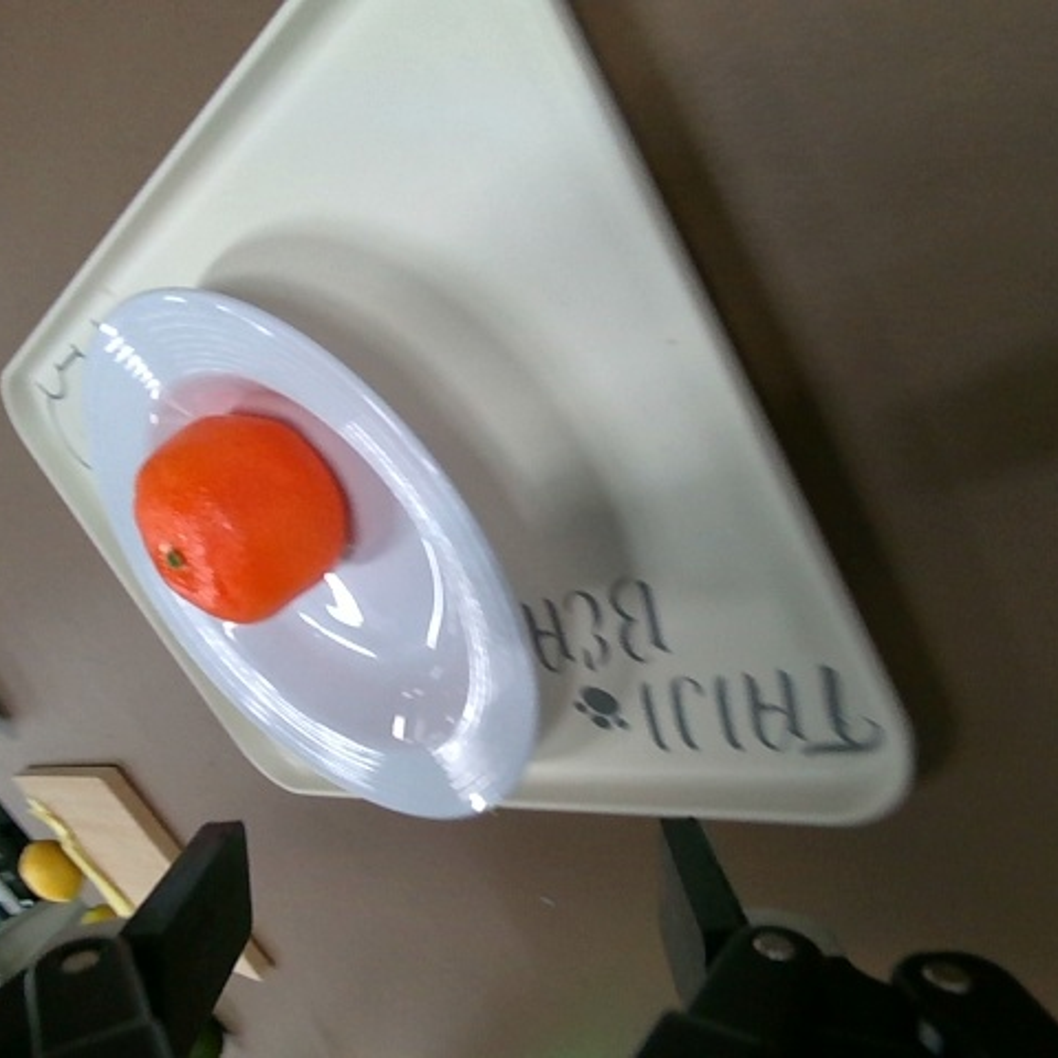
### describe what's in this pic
A gripper's black fingers are near a pale tray with dark lettering, which holds a shiny white plate with an orange fruit on it, and some yellow items and a wooden board are off to the side.

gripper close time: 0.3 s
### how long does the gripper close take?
The gripper close takes 0.3 s.

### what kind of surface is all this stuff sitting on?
A plain brown surface

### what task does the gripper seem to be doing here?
It seems to be picking up or placing an orange fruit on a white plate.

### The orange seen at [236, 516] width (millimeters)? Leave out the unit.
70

